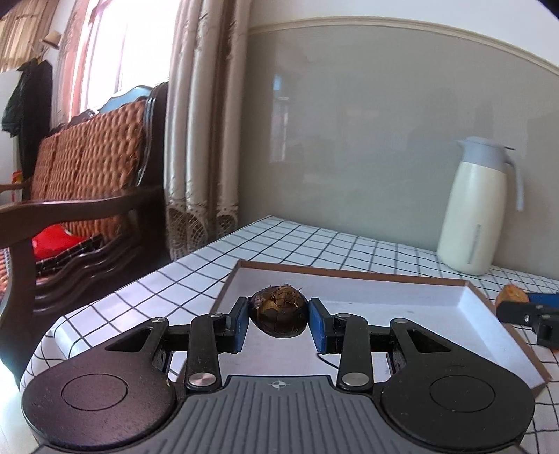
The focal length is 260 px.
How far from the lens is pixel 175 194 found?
2.055 ft

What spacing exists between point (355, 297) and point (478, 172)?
347 millimetres

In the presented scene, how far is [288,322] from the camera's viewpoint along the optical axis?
0.14m

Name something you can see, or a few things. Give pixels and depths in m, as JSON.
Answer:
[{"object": "shallow white tray", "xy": [465, 307], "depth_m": 0.295}]

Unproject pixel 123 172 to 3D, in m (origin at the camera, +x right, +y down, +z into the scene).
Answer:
(-0.466, -0.205, 0.664)

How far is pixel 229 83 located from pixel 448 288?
633mm

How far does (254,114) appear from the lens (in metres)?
0.64

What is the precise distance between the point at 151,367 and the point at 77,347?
0.23 metres

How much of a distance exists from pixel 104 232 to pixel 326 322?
830 mm

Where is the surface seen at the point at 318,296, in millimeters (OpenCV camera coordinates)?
(50, 70, 324)

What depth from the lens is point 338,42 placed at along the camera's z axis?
0.50 m

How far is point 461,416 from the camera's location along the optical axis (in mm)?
39

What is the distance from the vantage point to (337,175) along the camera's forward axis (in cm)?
60.1

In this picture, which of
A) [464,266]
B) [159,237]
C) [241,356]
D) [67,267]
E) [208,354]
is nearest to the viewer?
[208,354]

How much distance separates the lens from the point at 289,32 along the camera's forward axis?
0.54m

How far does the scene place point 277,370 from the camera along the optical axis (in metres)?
0.21

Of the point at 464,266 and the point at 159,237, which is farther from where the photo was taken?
the point at 159,237

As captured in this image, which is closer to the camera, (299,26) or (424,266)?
(424,266)
